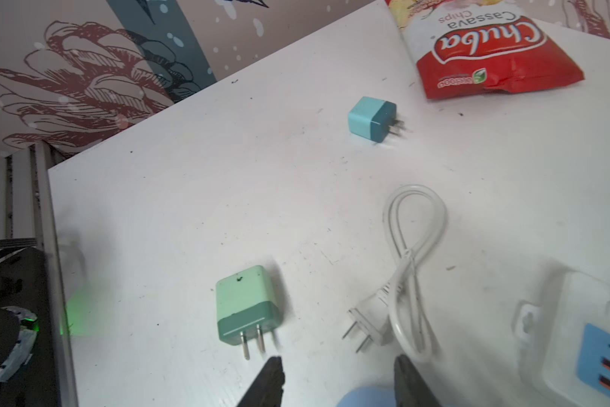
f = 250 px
[INFO] the teal plug @ (373, 115) depth: 28.3 centimeters
[INFO] estimated width of the teal plug @ (373, 115): 5.0 centimeters
[INFO] straight-line distance the teal plug @ (373, 115) to the white power strip @ (581, 300): 23.1 centimeters
